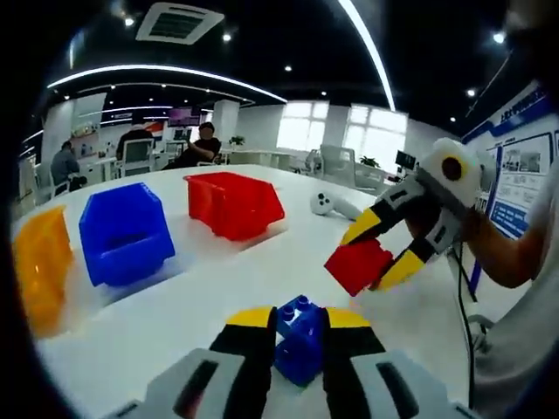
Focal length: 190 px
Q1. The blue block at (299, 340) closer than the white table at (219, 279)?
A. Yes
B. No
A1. A.

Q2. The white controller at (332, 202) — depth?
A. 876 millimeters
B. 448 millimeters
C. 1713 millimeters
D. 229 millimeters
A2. B.

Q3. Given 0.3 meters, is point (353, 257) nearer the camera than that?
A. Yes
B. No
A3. A.

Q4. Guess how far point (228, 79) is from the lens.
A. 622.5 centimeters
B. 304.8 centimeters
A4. B.

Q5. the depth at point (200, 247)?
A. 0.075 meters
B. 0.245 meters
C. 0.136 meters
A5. B.

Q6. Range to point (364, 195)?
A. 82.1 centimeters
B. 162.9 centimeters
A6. A.

